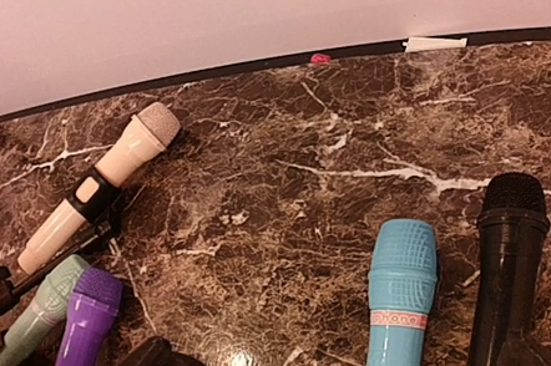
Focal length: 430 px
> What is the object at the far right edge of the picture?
It is a black microphone.
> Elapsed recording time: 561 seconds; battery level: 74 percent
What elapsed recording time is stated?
561 seconds
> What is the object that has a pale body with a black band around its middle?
It is a microphone.
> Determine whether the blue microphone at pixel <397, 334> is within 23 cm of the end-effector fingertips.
yes
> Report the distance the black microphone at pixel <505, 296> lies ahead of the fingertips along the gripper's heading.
around 10.8 cm
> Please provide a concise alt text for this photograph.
Several microphones in different colours lie on a dark brown marbled surface.
